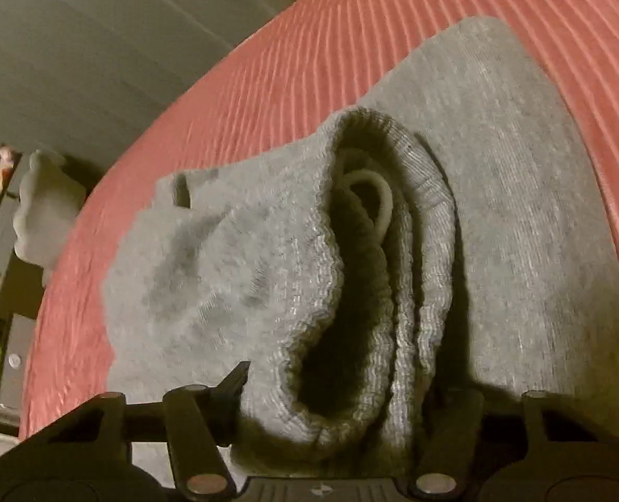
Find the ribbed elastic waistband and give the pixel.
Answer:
(369, 250)

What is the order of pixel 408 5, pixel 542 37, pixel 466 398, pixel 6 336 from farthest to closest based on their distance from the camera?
pixel 6 336 → pixel 408 5 → pixel 542 37 → pixel 466 398

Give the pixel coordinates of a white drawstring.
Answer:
(386, 202)

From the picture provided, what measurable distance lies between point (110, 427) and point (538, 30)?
12.29 inches

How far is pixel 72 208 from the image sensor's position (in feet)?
4.533

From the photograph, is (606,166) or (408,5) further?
(408,5)

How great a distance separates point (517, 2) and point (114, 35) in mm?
1225

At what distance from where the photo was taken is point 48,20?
0.884 meters

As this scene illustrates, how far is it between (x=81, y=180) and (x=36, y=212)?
376mm

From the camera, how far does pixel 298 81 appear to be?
0.369 m

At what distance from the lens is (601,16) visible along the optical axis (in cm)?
17.1

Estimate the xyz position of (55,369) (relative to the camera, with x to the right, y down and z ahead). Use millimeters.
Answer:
(-448, 198, 546)

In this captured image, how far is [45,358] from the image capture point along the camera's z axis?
61.6 centimetres

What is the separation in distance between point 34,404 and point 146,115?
3.620 ft

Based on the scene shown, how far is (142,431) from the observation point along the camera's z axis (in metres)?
0.079

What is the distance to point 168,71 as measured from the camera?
1163 mm

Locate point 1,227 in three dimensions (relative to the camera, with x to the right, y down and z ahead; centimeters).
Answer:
(-132.7, -12.9, 127.5)

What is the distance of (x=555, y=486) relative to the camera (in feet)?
0.149

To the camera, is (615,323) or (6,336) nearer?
(615,323)
